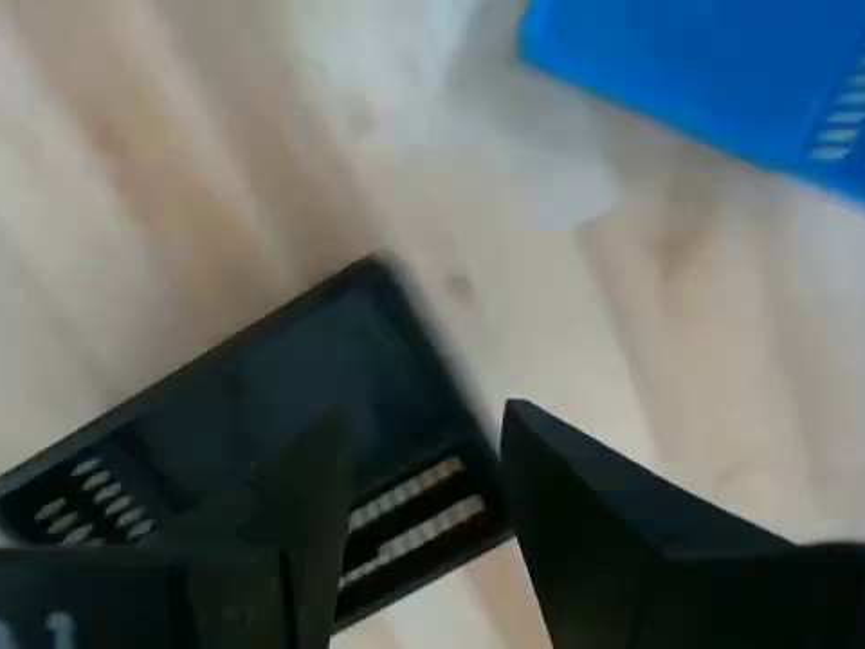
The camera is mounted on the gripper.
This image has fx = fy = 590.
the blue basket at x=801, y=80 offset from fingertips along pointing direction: 15.1 centimetres
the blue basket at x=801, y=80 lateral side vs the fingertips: right
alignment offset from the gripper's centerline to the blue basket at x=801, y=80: right by 15.9 centimetres, up by 6.7 centimetres
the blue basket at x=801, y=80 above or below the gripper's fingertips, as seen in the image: above
